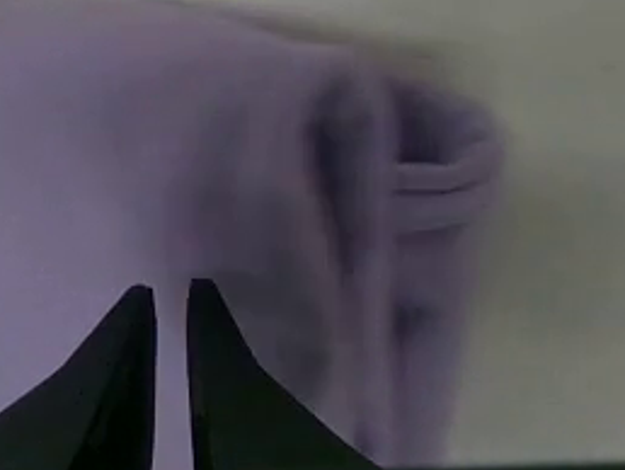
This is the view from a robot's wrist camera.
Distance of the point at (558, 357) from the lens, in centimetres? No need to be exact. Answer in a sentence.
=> The range from the camera to the point at (558, 357) is 16 centimetres.
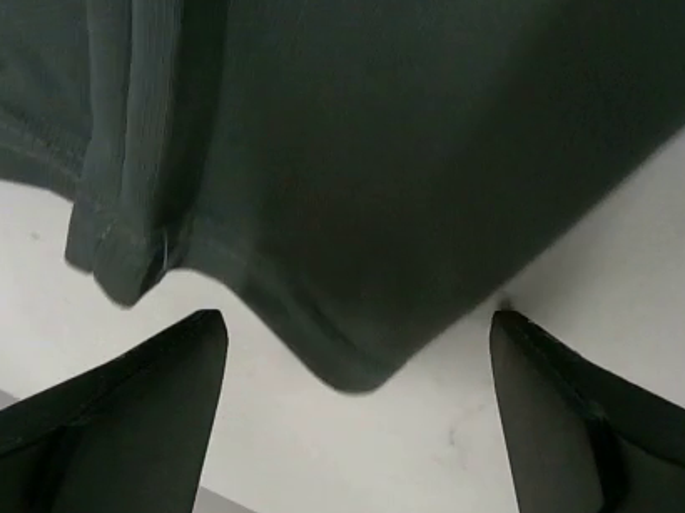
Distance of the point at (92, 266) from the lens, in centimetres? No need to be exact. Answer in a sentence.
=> The range from the camera to the point at (92, 266) is 18 centimetres.
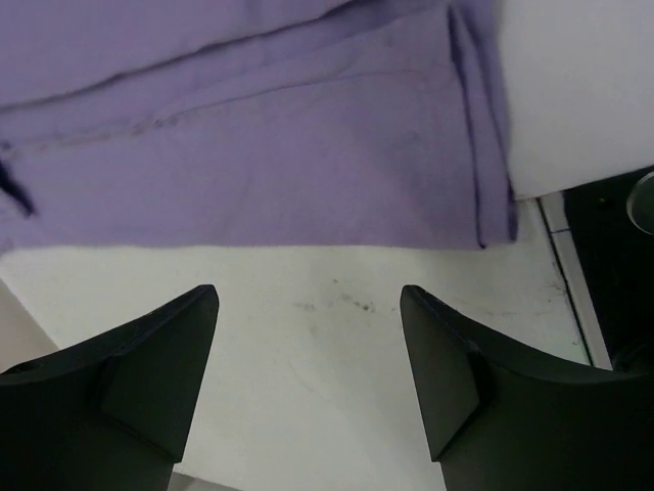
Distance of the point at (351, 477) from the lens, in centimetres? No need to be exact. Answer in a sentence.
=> The range from the camera to the point at (351, 477) is 39 centimetres.
